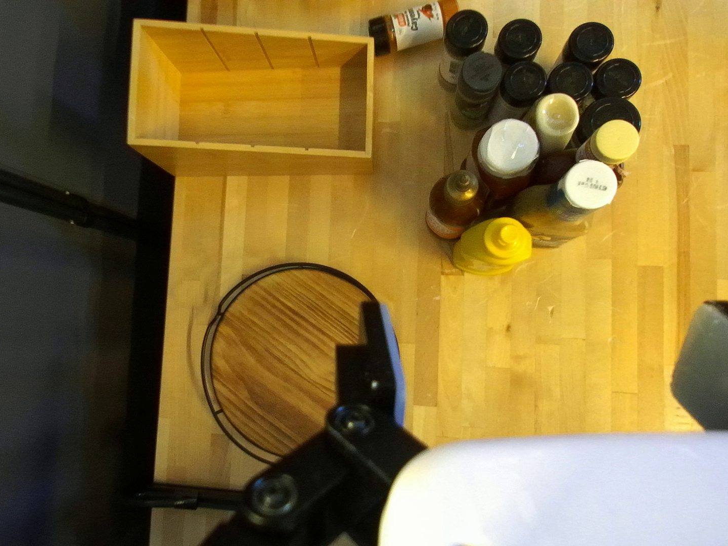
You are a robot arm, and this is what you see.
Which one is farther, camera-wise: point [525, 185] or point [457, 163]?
point [457, 163]
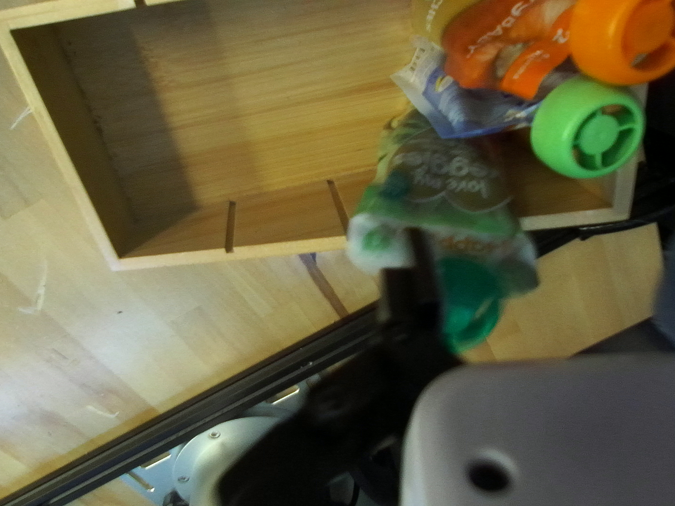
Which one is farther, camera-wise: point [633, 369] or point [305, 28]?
point [305, 28]
